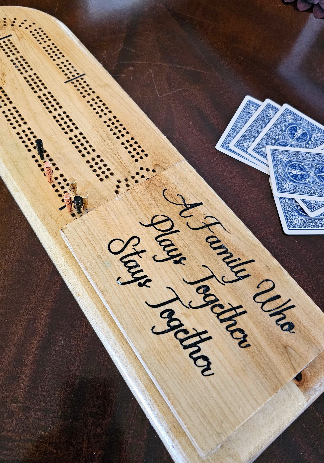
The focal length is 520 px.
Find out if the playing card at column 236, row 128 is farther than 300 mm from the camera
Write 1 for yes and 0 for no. 1
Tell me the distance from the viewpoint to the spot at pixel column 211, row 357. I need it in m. It's about 0.376 m away.
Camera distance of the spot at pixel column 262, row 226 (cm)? 46.0 cm from the camera.
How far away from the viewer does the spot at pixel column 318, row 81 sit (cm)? I'd say 55.3 cm.
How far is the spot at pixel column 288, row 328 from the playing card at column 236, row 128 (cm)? roughly 21.3 cm
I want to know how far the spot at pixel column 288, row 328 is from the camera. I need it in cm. About 38.9 cm.
